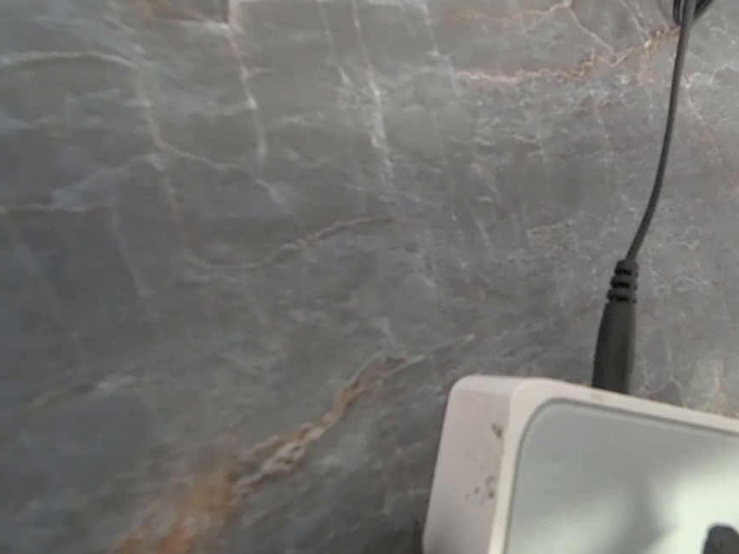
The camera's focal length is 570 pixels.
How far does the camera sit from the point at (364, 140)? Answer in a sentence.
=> The point at (364, 140) lies at roughly 4.3in from the camera.
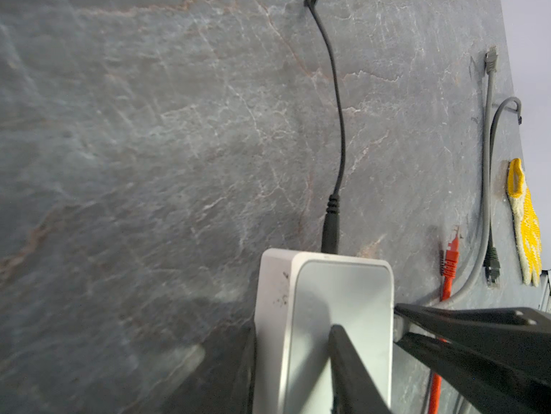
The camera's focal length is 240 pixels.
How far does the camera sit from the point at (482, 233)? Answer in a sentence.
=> The point at (482, 233) lies at roughly 10.8in from the camera.
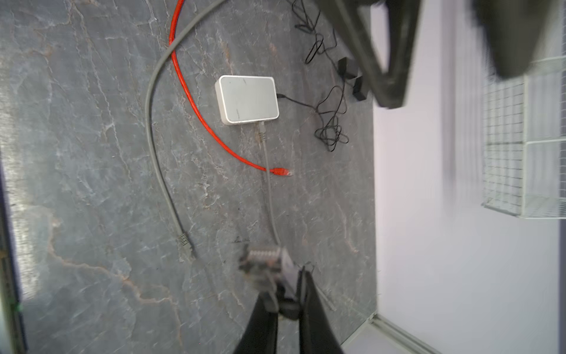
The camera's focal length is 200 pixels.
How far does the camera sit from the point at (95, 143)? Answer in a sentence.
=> The point at (95, 143) lies at roughly 9.4in from the camera.
